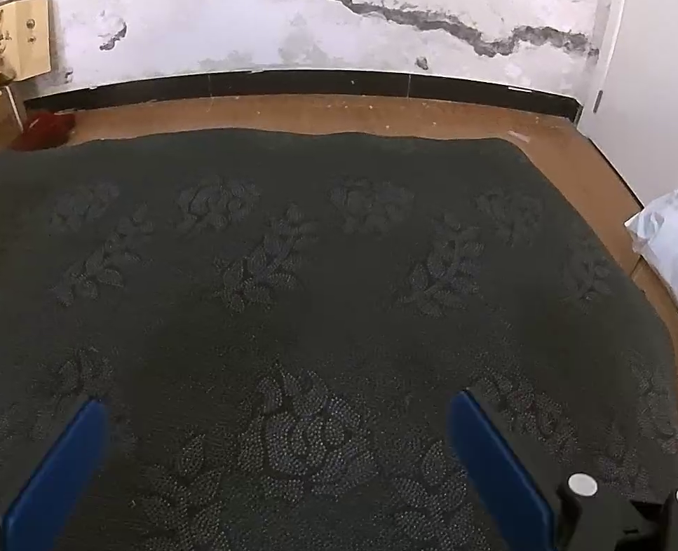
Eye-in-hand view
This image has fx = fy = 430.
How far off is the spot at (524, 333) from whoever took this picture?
35 centimetres
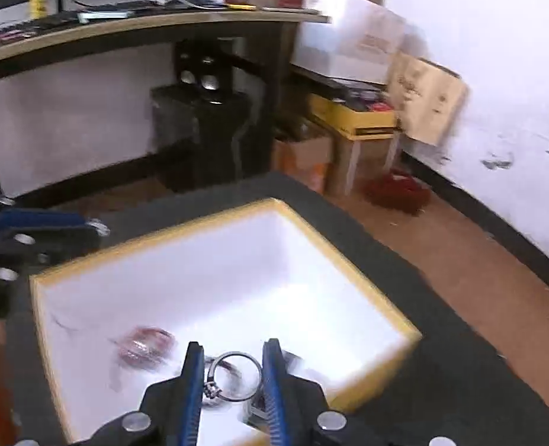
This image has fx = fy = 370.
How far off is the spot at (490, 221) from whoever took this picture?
143 centimetres
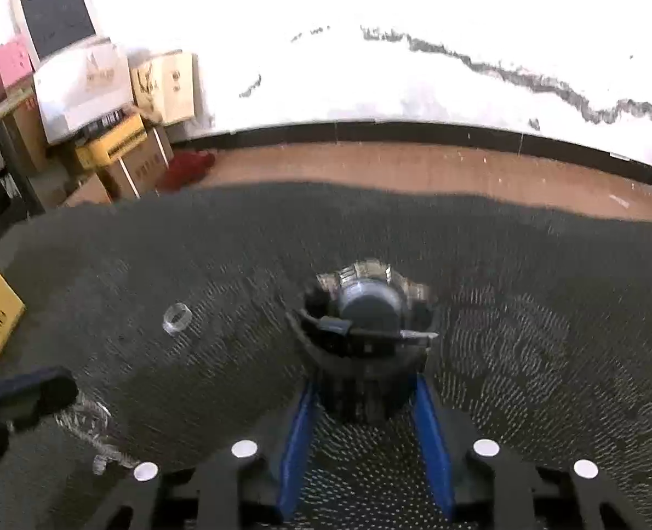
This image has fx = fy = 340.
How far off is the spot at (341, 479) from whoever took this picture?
13 centimetres
